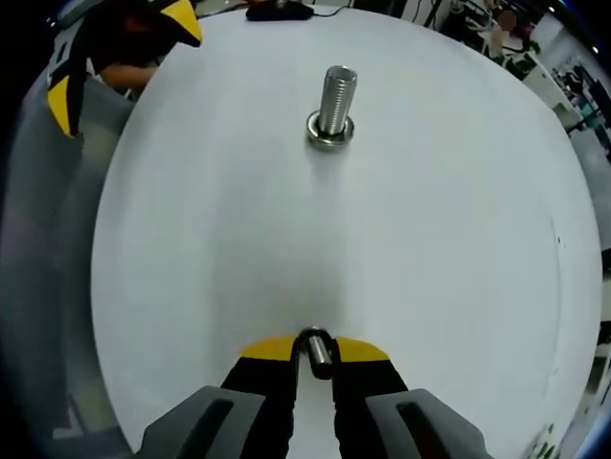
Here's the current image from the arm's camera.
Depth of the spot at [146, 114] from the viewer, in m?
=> 0.174 m.
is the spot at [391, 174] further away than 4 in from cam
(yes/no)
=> Yes.
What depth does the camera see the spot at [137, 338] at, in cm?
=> 12.0 cm.
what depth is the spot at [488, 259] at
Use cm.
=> 14.7 cm.
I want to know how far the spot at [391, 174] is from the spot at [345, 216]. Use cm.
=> 5.3 cm.
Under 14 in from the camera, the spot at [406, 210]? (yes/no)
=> Yes.
